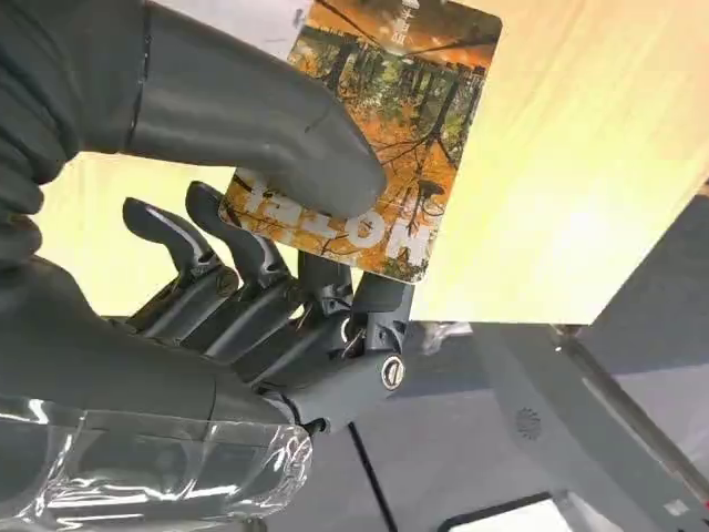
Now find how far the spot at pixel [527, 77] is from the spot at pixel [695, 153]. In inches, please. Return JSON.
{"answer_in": 9.7}
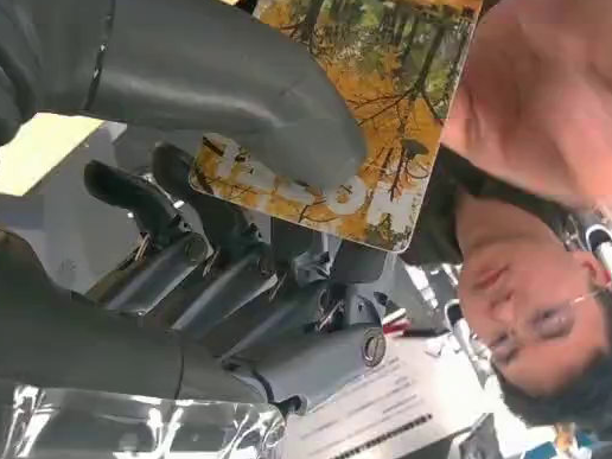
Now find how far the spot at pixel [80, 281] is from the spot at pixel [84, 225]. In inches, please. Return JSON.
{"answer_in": 6.5}
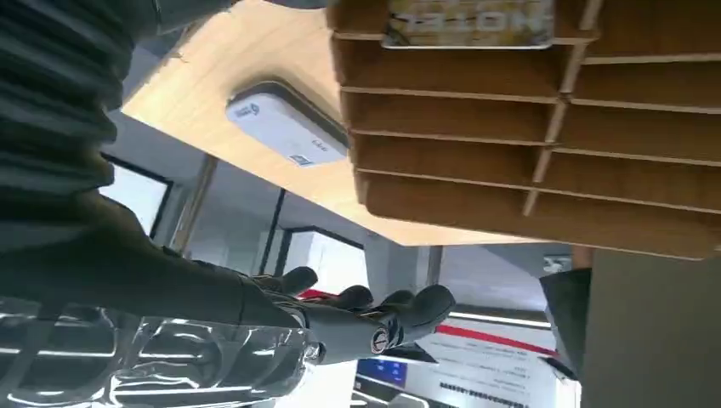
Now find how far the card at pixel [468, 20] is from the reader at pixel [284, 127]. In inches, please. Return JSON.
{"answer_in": 10.5}
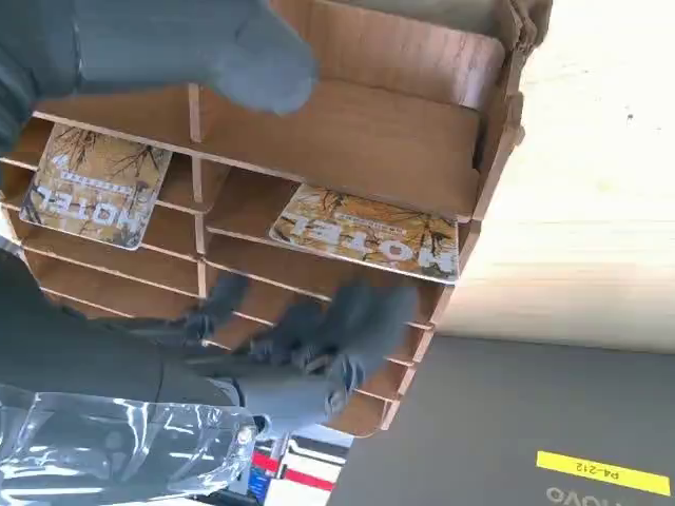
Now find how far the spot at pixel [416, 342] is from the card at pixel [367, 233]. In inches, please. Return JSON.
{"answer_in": 3.2}
